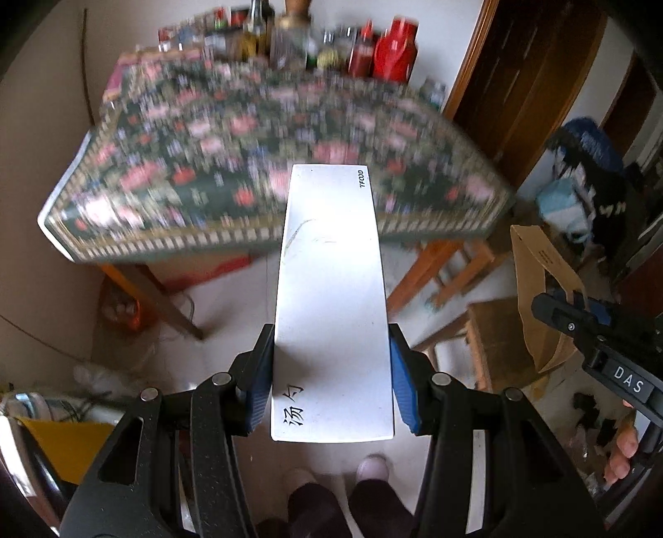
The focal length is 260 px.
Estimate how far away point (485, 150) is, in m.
1.501
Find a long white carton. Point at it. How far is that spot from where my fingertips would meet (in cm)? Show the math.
Where the fingertips would meet: at (331, 333), depth: about 13.1 cm
Long white carton: at (332, 297), depth: about 11.2 cm
Forward = object depth - fingertip depth = 11.2 - 13.1 = -1.9 cm
Right of the fingertips: about 0.0 cm
Down from the fingertips: about -2.1 cm
Straight-line distance = sqrt(forward^2 + right^2 + down^2) = sqrt((-1.9)^2 + 0.0^2 + (-2.1)^2) = 2.8 cm
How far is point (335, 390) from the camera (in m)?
0.093
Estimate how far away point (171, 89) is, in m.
0.352
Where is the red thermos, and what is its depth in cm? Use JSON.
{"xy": [394, 54], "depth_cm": 43.3}
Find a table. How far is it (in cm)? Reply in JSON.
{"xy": [136, 244], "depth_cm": 28.1}
